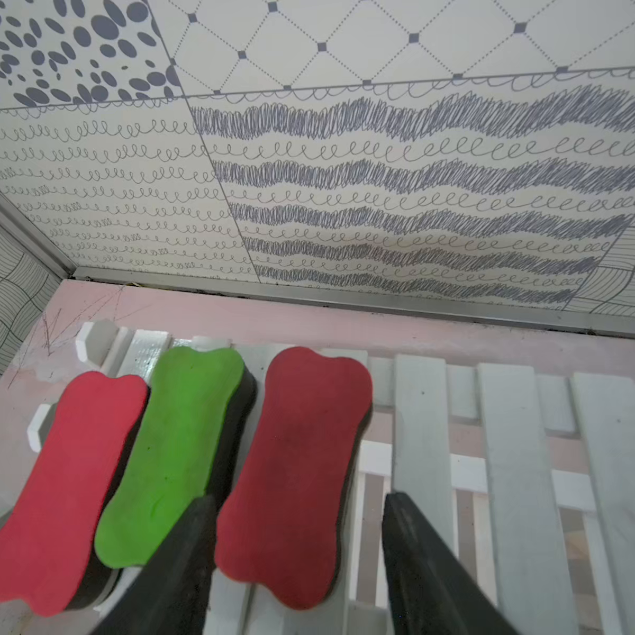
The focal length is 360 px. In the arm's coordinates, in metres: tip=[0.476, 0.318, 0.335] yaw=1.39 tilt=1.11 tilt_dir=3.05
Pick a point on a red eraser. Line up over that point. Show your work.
Red eraser: at (61, 496)
Where the gripper would land: (303, 520)
Gap right in the image ≈ -0.083 m
Gap up in the image ≈ 0.008 m
Image right, in the arm's axes = (cos(yaw), sin(yaw)) = (cos(1.39), sin(1.39)) = (0.180, 0.984)
Image up, in the arm's axes = (-sin(yaw), cos(yaw)) = (-0.984, 0.180)
Move = gap right × image right + gap up × image up = -0.083 × (0.180, 0.984) + 0.008 × (-0.984, 0.180) = (-0.023, -0.080) m
Target = tip + move = (0.476, 0.318) + (-0.023, -0.080) = (0.453, 0.238) m
Length of the move = √((-0.023)² + (-0.080)²) = 0.083 m
Lined up already (within 0.02 m)? 0.083 ≥ 0.02, so no
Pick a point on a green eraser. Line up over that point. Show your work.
Green eraser: at (176, 450)
Where the gripper would land: (303, 520)
Gap right in the image ≈ -0.043 m
Gap up in the image ≈ 0.020 m
Image right, in the arm's axes = (cos(yaw), sin(yaw)) = (cos(1.39), sin(1.39)) = (0.180, 0.984)
Image up, in the arm's axes = (-sin(yaw), cos(yaw)) = (-0.984, 0.180)
Move = gap right × image right + gap up × image up = -0.043 × (0.180, 0.984) + 0.020 × (-0.984, 0.180) = (-0.027, -0.039) m
Target = tip + move = (0.476, 0.318) + (-0.027, -0.039) = (0.449, 0.279) m
Length of the move = √((-0.027)² + (-0.039)²) = 0.047 m
Lined up already (within 0.02 m)? 0.047 ≥ 0.02, so no
